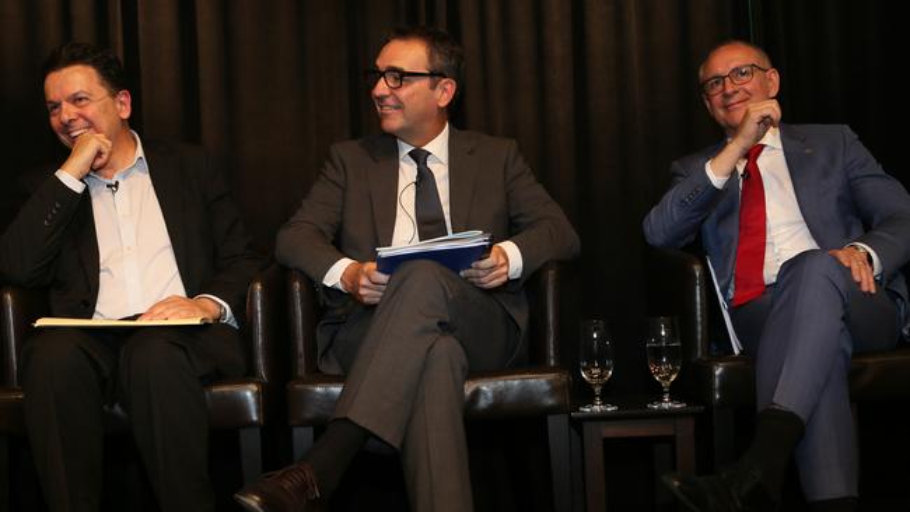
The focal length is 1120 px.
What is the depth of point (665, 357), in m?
2.938
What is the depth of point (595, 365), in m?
2.926
